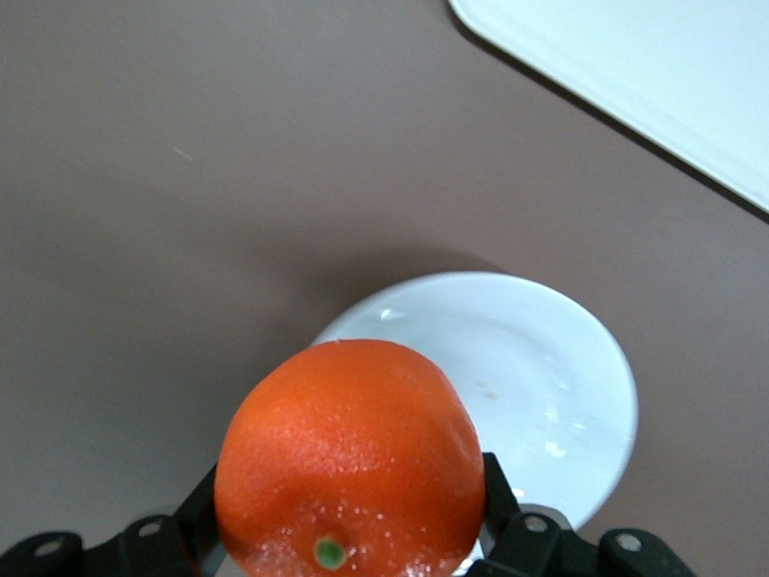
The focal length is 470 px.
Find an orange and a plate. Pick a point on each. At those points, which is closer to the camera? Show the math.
Orange: pixel (351, 465), depth ≈ 11.3 cm
Plate: pixel (541, 375), depth ≈ 29.8 cm
Compare the depths: 11.3 < 29.8
Answer: orange
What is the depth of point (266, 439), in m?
0.12
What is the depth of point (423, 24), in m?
0.25
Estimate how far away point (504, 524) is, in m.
0.12
